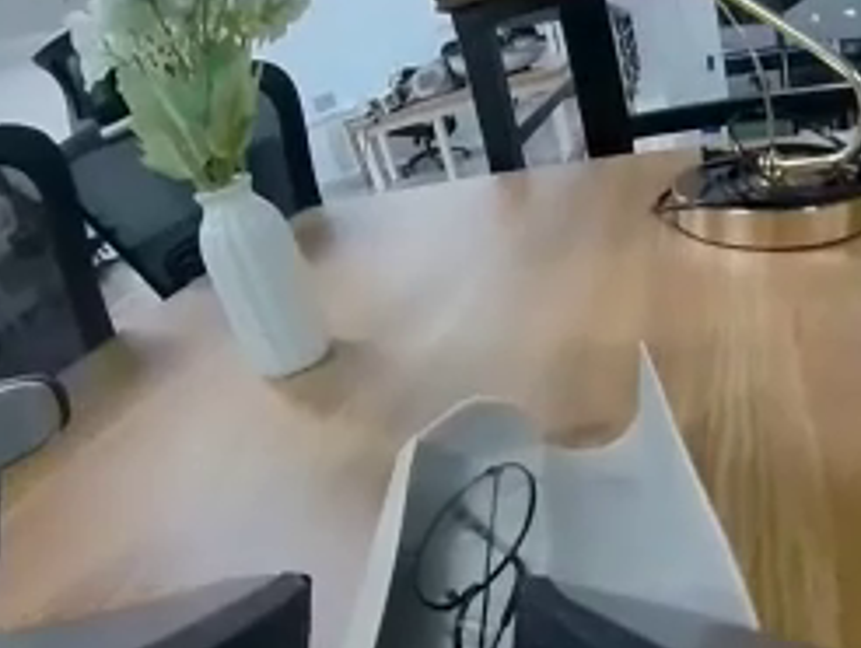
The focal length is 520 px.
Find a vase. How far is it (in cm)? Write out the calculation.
Location: (253, 253)
Opposite edges: (219, 292), (304, 259)
Apparent size = sqrt((304 - 219)^2 + (292 - 259)^2) = 91 px
Physical size ≈ 5.8 cm
Depth = focal length * physical size / apparent size = 520 * 5.8 / 91 = 33.1 cm
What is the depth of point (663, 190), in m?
0.443
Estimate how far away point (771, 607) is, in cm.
12.6
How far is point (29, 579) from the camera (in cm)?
22.2
